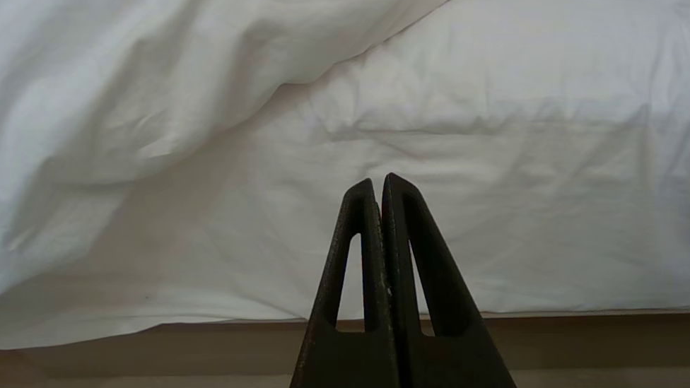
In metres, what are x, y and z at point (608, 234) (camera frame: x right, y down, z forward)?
(0.236, 0.037, 0.413)

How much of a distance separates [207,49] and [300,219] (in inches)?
6.61

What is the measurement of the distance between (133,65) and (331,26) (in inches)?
4.97

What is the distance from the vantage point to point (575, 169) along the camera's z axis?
376 millimetres

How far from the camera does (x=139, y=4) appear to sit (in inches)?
10.36

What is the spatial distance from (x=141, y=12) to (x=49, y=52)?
0.175ft

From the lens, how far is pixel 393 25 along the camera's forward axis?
0.357m

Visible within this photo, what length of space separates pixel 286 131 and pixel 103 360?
589mm

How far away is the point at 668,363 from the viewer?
0.715 m

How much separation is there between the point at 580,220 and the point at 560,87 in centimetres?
12.2

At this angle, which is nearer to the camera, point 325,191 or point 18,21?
point 18,21

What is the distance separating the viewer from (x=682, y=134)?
1.175ft

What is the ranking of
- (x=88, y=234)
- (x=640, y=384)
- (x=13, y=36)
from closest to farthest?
(x=13, y=36) < (x=88, y=234) < (x=640, y=384)

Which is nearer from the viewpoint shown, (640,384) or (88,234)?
(88,234)

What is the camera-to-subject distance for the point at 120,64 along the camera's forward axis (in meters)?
0.261

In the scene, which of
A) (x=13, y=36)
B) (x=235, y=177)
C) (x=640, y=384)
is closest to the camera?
(x=13, y=36)

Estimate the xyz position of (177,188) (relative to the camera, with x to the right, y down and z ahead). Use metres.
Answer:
(-0.145, -0.005, 0.397)

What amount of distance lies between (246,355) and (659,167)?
57.2cm

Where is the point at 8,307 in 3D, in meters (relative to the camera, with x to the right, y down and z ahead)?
(-0.333, 0.113, 0.441)

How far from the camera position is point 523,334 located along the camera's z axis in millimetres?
696

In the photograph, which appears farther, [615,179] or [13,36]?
[615,179]

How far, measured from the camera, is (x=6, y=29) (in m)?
0.241

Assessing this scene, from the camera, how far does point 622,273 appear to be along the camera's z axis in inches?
17.22
